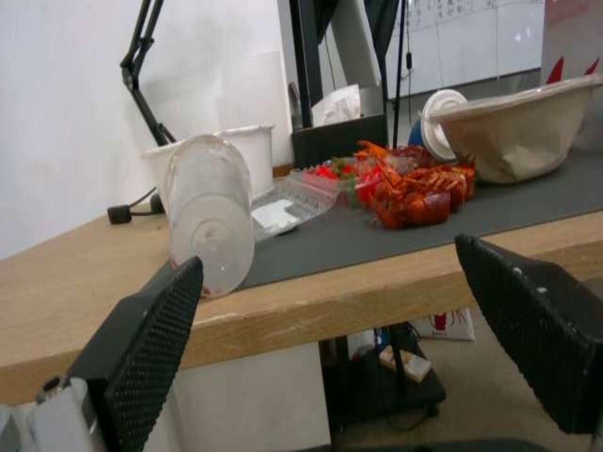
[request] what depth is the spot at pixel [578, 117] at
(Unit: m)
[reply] 0.296
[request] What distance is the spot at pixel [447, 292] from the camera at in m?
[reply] 0.188
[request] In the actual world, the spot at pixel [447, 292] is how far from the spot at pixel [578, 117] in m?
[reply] 0.237
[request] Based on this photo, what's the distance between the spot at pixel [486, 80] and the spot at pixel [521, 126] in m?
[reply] 2.765
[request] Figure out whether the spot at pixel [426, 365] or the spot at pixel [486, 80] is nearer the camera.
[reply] spot at pixel [426, 365]
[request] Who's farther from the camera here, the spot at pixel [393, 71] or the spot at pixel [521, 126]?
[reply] spot at pixel [393, 71]
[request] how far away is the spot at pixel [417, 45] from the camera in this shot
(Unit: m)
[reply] 2.476
